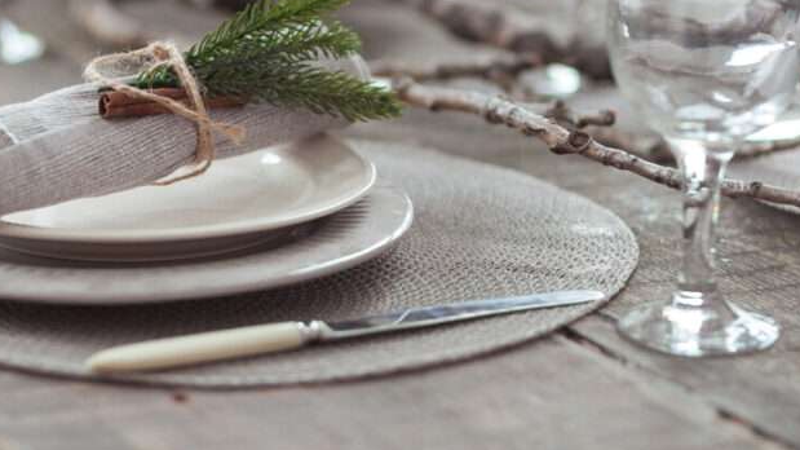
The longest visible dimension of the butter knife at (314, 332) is 21.0 centimetres.
